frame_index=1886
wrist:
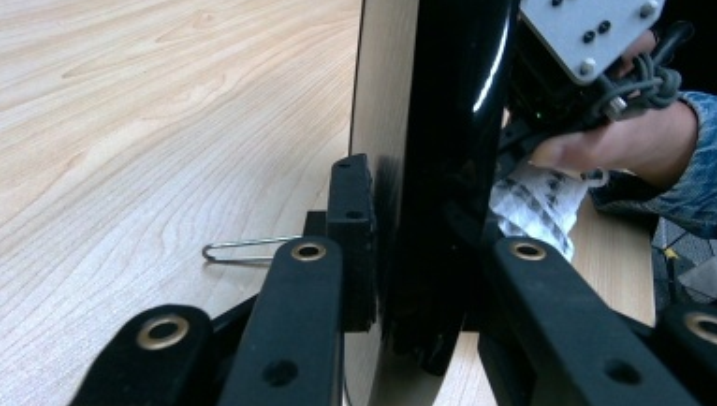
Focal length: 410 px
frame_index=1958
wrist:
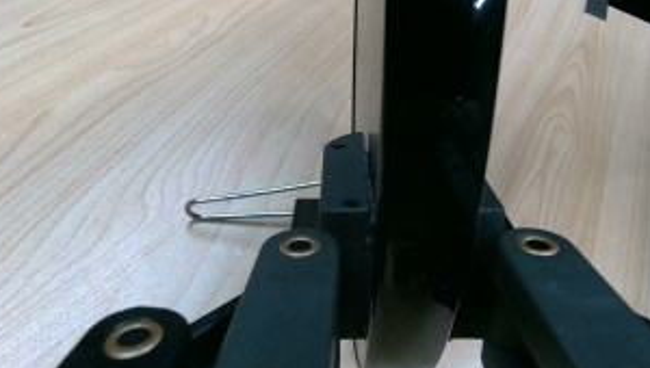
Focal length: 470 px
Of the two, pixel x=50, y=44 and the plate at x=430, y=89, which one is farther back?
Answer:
pixel x=50, y=44
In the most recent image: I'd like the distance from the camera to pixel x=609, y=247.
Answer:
24.2 cm
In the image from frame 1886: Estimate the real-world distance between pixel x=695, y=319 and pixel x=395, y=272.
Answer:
4.7 cm
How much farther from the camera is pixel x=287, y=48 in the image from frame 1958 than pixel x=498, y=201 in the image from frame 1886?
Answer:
7.3 cm
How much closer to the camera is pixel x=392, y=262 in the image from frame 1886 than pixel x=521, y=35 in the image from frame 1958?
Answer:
29.6 cm
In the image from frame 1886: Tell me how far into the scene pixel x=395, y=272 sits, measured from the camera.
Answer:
7.5 cm
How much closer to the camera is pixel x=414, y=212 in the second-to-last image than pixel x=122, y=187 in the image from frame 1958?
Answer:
14.7 cm
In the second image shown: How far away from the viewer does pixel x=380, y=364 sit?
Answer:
8.7 cm
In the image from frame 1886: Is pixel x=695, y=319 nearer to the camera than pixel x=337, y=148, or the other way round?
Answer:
pixel x=695, y=319
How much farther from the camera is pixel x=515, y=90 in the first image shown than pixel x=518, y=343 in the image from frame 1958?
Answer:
14.7 cm
